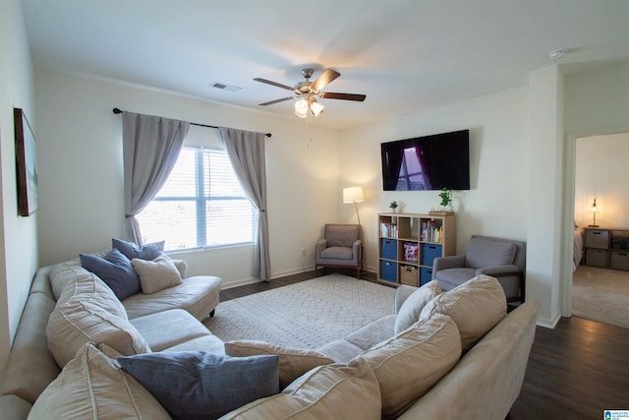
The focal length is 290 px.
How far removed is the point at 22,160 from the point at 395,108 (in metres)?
4.25

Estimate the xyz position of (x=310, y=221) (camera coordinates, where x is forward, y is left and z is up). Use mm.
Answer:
(5402, 82, -218)

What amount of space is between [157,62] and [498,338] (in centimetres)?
351

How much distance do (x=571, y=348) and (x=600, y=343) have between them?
0.33 metres

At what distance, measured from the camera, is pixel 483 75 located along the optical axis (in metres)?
3.22

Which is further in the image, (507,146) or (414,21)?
(507,146)

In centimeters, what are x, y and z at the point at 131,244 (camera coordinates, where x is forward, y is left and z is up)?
(314, 197, -37)

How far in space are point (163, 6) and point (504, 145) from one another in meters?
3.94

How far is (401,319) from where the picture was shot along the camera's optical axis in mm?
1790

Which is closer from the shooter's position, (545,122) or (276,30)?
(276,30)

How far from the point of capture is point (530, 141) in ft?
10.2

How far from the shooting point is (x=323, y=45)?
2.54 metres

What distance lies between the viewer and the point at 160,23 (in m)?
2.23

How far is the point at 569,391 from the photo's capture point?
81.0 inches

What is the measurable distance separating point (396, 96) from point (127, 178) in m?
3.53

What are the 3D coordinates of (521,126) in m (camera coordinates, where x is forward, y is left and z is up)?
(3.61, -2.55, 1.03)

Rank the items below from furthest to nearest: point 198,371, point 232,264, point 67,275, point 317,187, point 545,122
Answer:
1. point 317,187
2. point 232,264
3. point 545,122
4. point 67,275
5. point 198,371

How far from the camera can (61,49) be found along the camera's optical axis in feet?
8.70

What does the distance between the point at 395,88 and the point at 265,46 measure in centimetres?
176

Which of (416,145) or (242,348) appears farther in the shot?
(416,145)

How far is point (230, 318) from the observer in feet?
10.8

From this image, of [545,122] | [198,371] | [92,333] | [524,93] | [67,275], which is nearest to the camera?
[198,371]

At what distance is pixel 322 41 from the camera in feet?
8.13
